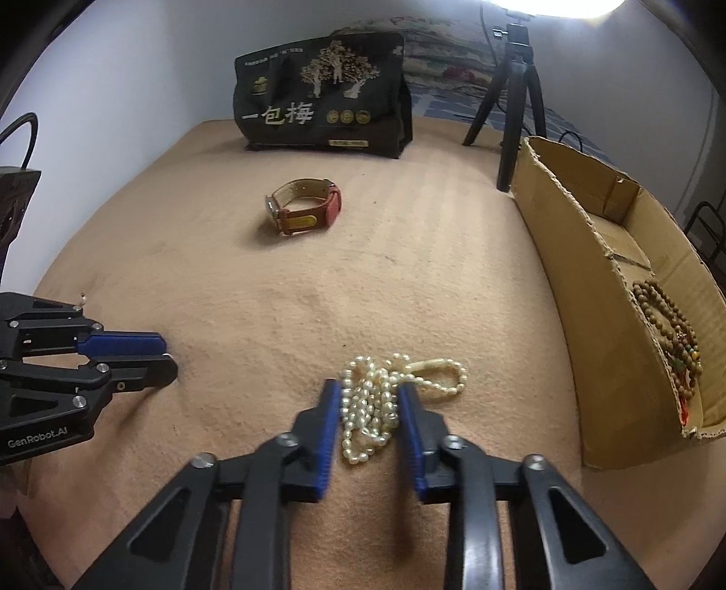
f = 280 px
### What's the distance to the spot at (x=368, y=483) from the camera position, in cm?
10.0 cm

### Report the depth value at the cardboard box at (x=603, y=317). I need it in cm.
9.1 cm

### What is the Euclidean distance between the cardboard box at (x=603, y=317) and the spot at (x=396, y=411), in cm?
10.3 cm

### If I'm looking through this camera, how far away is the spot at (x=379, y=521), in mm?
90 mm

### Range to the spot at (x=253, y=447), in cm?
10.8 cm

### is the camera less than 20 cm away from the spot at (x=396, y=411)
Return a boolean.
true

